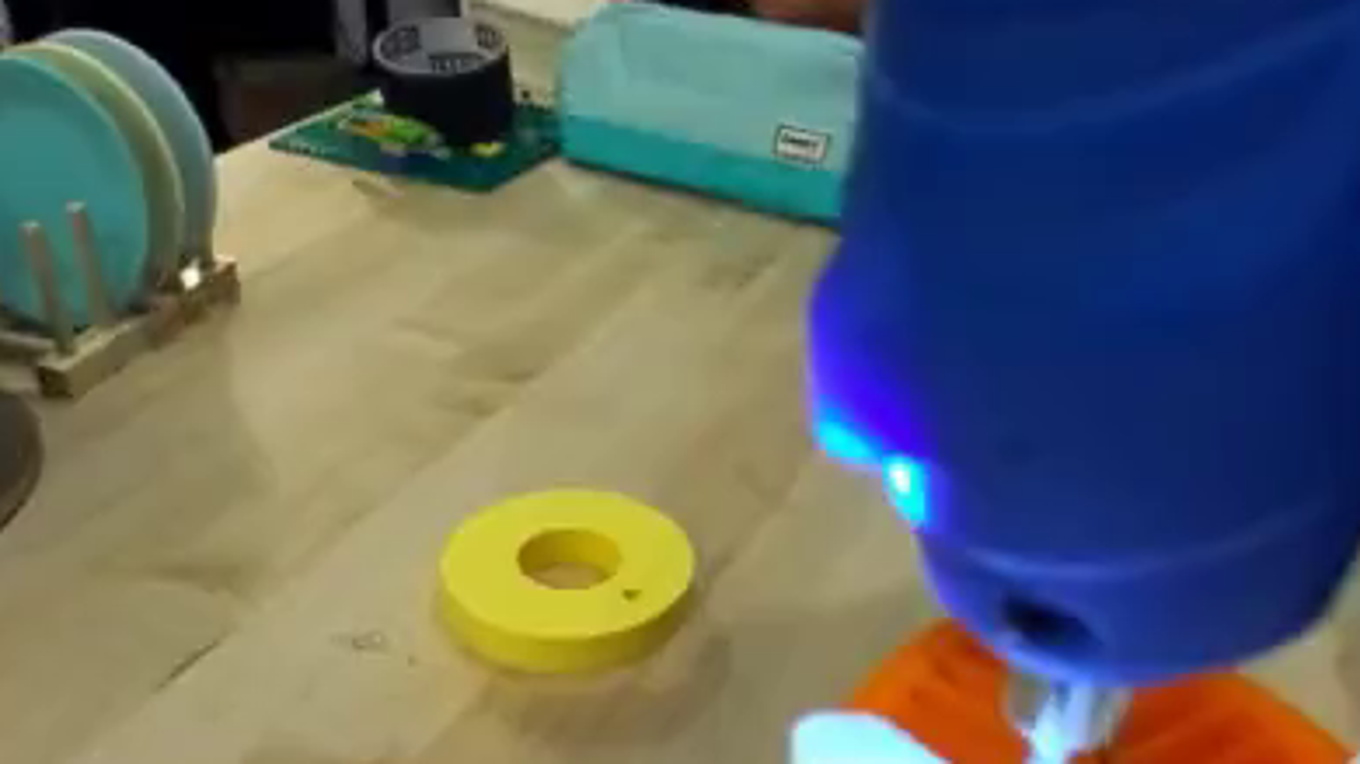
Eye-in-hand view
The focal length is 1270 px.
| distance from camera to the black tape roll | 81.3 centimetres |
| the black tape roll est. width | 8.0 centimetres |
